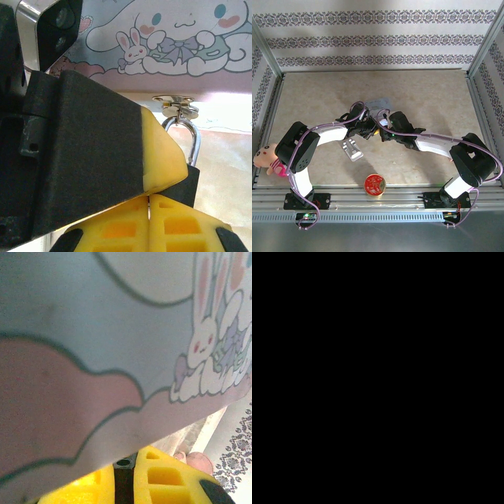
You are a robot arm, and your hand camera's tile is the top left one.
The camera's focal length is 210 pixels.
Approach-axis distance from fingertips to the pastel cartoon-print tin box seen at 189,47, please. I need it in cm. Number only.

4.0

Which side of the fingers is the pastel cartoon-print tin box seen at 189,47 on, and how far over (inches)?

0.8 right

